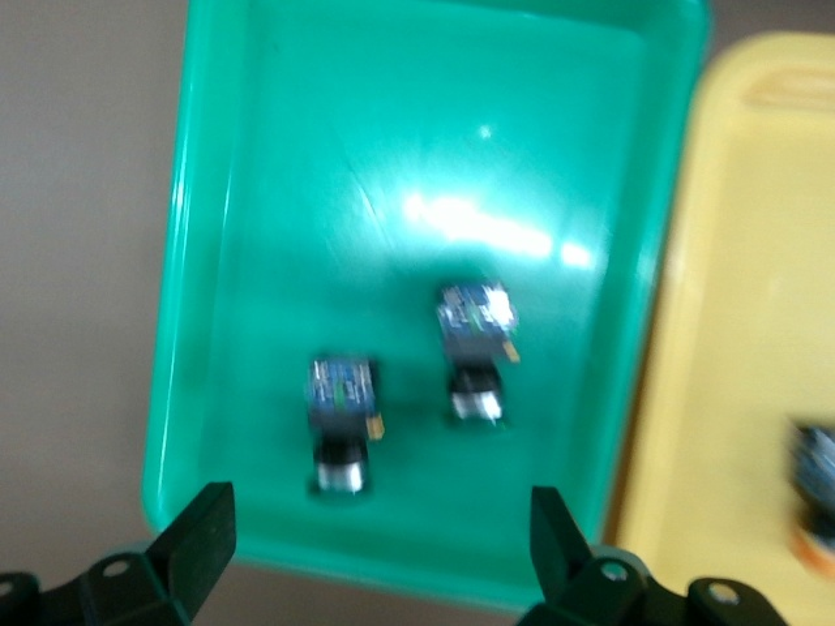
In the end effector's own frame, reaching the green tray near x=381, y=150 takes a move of 9 mm left, 136 mm up and 128 mm forward.
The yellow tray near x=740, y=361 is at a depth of 276 mm.
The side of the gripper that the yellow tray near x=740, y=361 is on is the right.
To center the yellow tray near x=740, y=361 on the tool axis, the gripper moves 188 mm right and 21 mm up.
